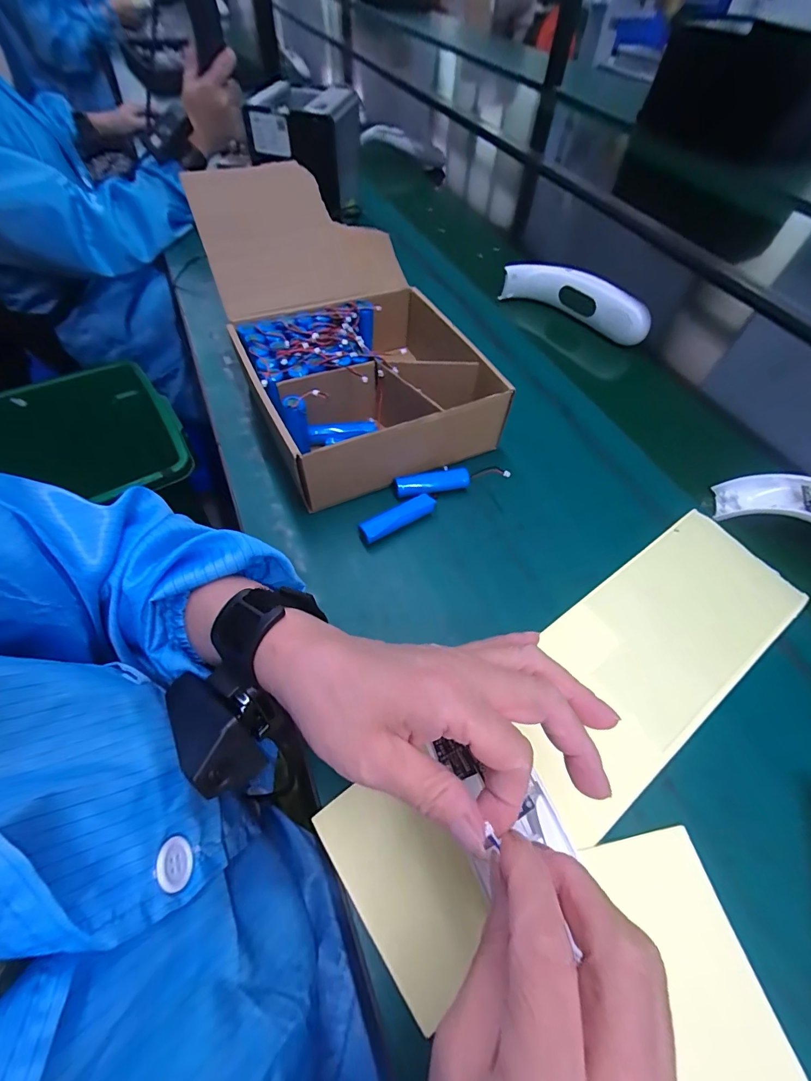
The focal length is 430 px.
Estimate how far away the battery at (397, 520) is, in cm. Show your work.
Opposite edges: (360, 538), (434, 499)
Physical span ≈ 7.1 cm
Span in pixels = √((434 - 360)² + (538 - 499)²) = 84 px
Distance from the camera = focal length · physical span / span in pixels = 430 · 7.1 / 84 = 36.3 cm
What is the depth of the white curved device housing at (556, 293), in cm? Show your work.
Opposite edges: (505, 271), (650, 326)
Physical span ≈ 20.6 cm
Span in pixels = √((650 - 505)² + (326 - 271)²) = 155 px
Distance from the camera = focal length · physical span / span in pixels = 430 · 20.6 / 155 = 57.1 cm
